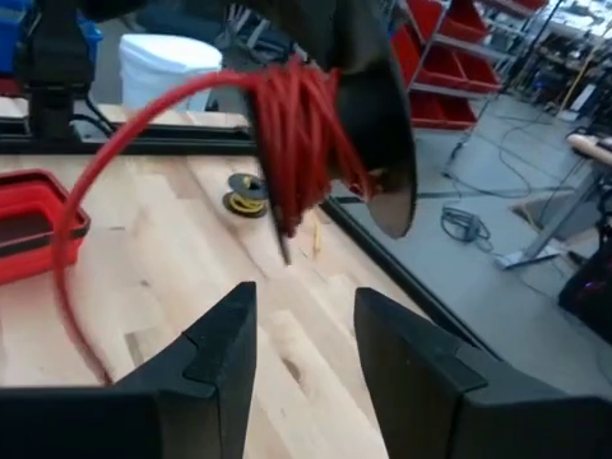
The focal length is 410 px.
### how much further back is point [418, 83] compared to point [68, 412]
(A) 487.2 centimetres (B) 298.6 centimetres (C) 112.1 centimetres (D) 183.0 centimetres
B

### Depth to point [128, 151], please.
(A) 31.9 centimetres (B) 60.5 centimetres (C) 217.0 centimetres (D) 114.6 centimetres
B

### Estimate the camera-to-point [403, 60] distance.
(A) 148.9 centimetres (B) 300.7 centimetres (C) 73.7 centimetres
B

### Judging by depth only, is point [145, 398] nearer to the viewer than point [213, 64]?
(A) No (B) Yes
B

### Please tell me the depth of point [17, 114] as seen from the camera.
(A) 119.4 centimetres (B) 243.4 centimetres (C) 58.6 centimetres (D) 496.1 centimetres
C

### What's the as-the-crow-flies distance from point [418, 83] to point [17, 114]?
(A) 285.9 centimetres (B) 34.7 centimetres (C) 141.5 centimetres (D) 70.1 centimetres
A

